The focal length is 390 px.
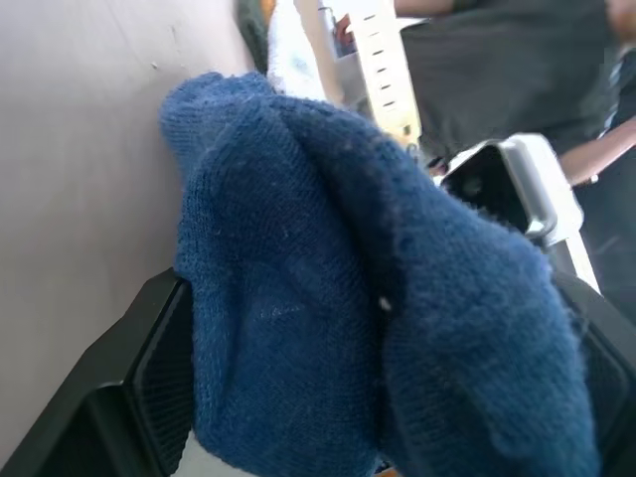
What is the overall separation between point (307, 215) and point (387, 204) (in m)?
0.019

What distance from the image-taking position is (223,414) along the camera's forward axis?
0.262ft

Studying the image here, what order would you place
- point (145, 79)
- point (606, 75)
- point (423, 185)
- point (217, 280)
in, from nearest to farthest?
1. point (423, 185)
2. point (217, 280)
3. point (145, 79)
4. point (606, 75)

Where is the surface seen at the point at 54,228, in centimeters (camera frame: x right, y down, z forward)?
(-4.9, -0.3, 7.1)

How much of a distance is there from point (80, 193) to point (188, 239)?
0.023 m

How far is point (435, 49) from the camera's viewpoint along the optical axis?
0.894m

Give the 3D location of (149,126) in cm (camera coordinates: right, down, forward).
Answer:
(-4.6, -3.1, 10.5)

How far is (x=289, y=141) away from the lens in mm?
72

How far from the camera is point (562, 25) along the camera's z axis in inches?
33.72

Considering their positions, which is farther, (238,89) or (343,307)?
(238,89)

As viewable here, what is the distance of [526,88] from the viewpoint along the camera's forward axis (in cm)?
88.4

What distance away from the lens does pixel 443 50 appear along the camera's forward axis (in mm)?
890

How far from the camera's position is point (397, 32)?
41.5 centimetres

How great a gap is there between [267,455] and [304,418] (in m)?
0.011

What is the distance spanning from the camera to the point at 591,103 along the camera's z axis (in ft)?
2.914

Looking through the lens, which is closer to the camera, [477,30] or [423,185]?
[423,185]

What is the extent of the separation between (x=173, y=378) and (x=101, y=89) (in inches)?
2.69

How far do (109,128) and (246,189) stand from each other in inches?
1.62

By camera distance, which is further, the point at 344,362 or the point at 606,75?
the point at 606,75

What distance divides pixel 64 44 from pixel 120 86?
0.016m

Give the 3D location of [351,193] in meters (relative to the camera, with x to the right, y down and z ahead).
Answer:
(0.005, -0.008, 0.068)

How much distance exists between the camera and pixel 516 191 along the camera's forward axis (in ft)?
0.471

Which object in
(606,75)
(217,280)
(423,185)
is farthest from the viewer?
(606,75)
